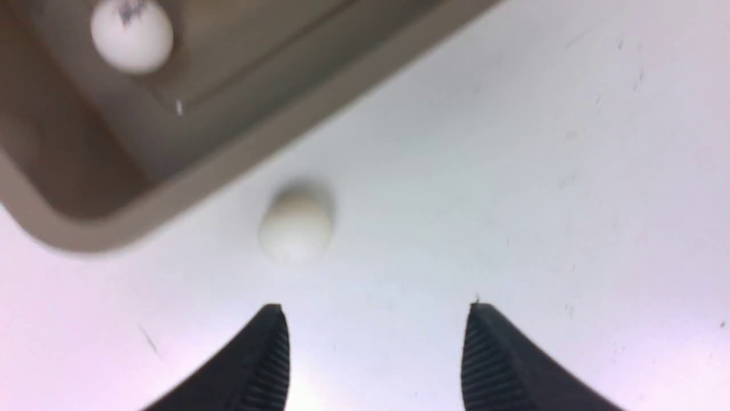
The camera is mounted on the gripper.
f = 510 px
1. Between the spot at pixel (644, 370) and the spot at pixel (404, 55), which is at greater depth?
The spot at pixel (644, 370)
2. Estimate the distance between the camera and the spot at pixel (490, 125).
31.6 cm
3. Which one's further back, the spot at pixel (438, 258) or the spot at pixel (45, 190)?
The spot at pixel (438, 258)
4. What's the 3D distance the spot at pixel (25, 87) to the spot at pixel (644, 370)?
38.3 cm
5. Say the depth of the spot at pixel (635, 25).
32.7 cm
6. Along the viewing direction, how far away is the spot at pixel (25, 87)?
26.1 cm
